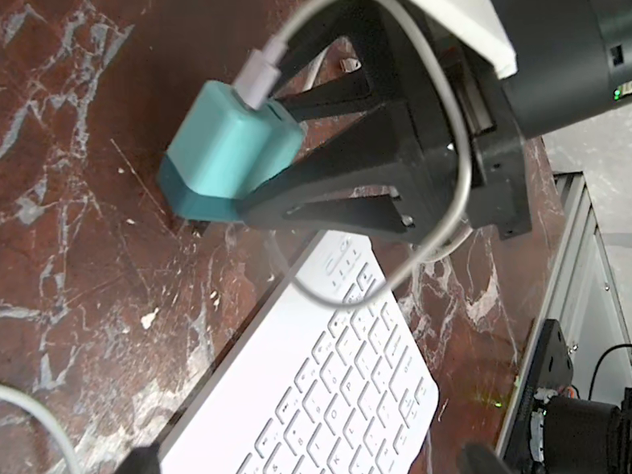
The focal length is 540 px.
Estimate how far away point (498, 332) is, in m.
0.448
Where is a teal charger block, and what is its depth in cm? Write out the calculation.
Location: (235, 145)
Opposite edges: (194, 219), (255, 110)
Size in pixels = √((255 − 194)² + (219 − 110)²) = 125 px
Real size ≈ 4.6 cm
Distance = focal length × real size ÷ size in pixels = 540 × 4.6 ÷ 125 = 19.9 cm
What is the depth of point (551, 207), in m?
0.578
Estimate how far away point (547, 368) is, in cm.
49.1
